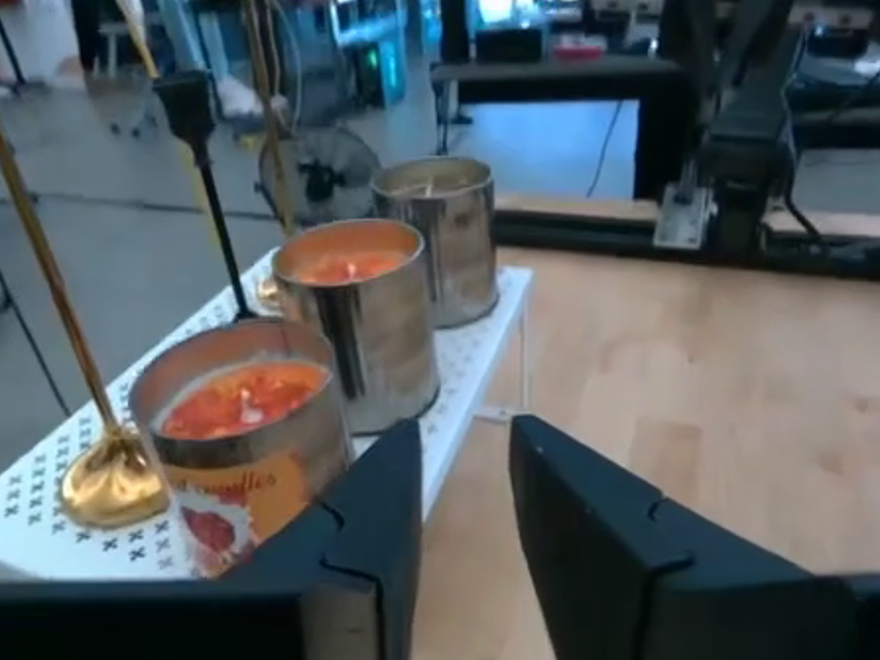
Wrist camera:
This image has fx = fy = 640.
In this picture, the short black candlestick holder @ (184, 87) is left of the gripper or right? left
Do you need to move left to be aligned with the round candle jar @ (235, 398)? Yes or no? yes
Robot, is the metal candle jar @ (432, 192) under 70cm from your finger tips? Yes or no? yes
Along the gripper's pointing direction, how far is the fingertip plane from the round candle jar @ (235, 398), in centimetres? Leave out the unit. 12.9
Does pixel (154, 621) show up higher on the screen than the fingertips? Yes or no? no
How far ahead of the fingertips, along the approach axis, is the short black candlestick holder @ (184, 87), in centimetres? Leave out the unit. 22.9
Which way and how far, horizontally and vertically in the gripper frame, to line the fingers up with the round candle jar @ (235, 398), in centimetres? 7.6 left, then 5.6 down
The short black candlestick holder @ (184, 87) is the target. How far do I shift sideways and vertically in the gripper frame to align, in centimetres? 11.5 left, then 6.0 up
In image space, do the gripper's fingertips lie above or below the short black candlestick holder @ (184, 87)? below
